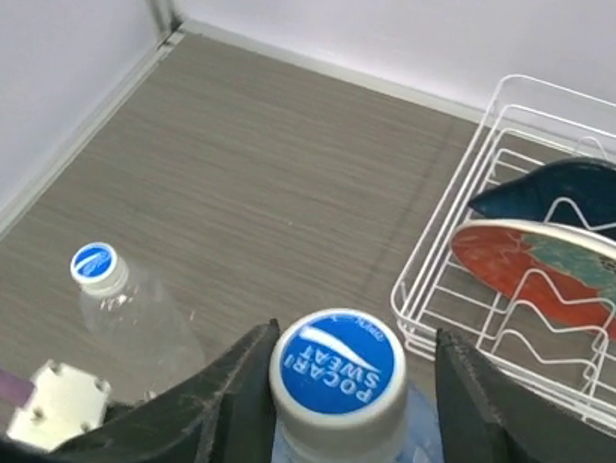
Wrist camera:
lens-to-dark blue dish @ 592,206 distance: 521 millimetres
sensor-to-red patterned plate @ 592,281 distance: 461 millimetres
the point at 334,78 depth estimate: 777 millimetres
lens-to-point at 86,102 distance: 820 millimetres
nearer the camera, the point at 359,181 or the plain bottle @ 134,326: the plain bottle @ 134,326
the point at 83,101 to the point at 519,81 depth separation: 134 millimetres
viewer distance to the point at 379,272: 611 millimetres
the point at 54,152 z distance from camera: 782 millimetres
